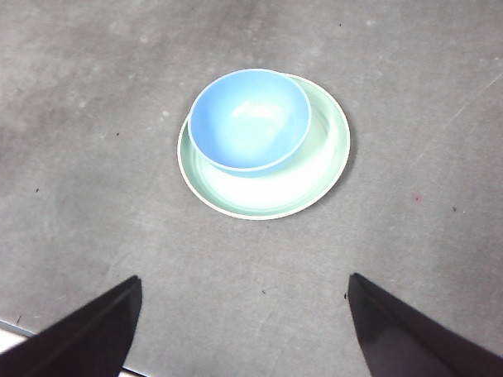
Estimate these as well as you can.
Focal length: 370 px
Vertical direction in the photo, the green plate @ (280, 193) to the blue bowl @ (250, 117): up.
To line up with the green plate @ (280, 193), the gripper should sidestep right.
